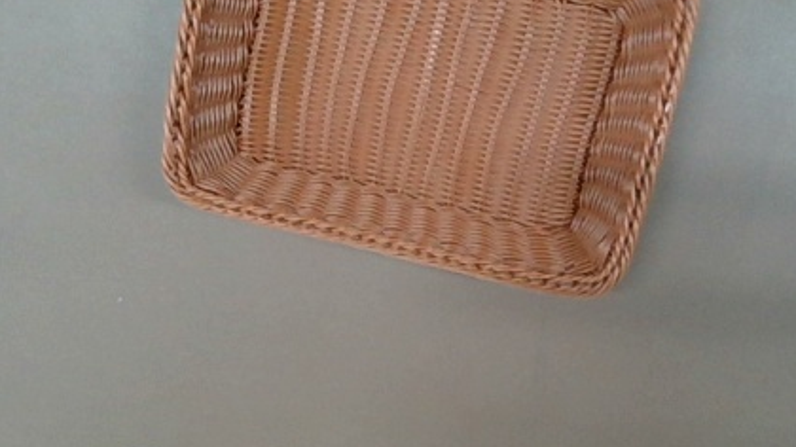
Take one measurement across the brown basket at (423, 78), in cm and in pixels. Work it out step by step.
Real size: about 34.1 cm
Opposite edges: (184, 18), (664, 136)
Size in the image = sqrt((664 - 184)^2 + (136 - 18)^2) = 494 px
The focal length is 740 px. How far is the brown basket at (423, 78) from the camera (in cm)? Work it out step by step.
Depth = focal length * real size / size in the image = 740 * 34.1 / 494 = 51.1 cm
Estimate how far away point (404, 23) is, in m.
0.56
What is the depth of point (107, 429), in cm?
62.7
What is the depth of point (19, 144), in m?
0.58
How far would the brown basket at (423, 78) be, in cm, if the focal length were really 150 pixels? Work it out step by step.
Depth = focal length * real size / size in the image = 150 * 34.1 / 494 = 10.4 cm
